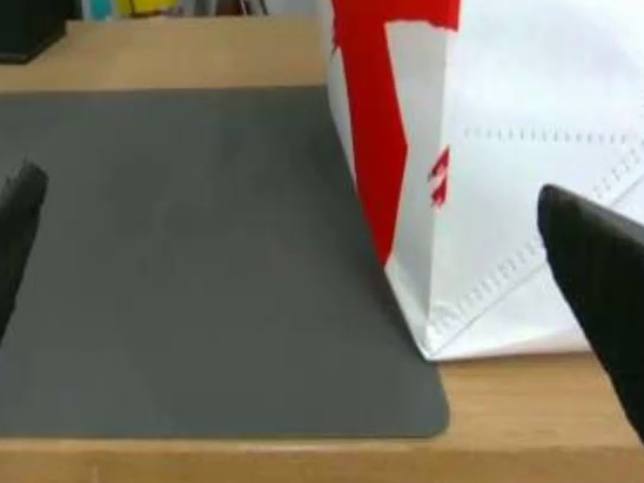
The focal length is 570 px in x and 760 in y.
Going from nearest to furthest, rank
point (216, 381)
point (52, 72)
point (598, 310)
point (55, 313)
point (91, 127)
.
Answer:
1. point (598, 310)
2. point (216, 381)
3. point (55, 313)
4. point (91, 127)
5. point (52, 72)

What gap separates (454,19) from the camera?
0.249m

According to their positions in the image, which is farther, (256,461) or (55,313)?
(55,313)

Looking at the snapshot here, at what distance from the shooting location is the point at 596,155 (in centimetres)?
26.6

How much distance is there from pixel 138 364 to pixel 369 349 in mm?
124

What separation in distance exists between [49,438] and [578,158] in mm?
259

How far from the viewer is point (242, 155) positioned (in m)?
0.489

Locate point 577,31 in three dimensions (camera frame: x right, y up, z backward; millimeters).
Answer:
(106, 66, -250)

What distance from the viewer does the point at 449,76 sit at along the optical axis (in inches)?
10.08

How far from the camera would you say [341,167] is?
1.569ft

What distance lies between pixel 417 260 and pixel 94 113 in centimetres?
38.8

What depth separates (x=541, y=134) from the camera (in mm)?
263

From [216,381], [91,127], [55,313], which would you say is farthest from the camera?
[91,127]

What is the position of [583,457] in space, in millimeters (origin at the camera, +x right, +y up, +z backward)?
(117, -73, -277)

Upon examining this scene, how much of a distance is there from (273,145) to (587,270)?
1.358 feet

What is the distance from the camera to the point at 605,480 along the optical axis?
0.281 meters

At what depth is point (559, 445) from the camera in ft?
0.904

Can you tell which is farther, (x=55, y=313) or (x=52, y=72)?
(x=52, y=72)

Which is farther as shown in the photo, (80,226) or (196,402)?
(80,226)

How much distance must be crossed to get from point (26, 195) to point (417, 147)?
202mm

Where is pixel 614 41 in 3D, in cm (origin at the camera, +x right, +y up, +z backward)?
(12.1, 6.3, -25.2)

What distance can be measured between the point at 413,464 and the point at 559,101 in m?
0.137

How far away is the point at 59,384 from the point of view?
28.0 cm
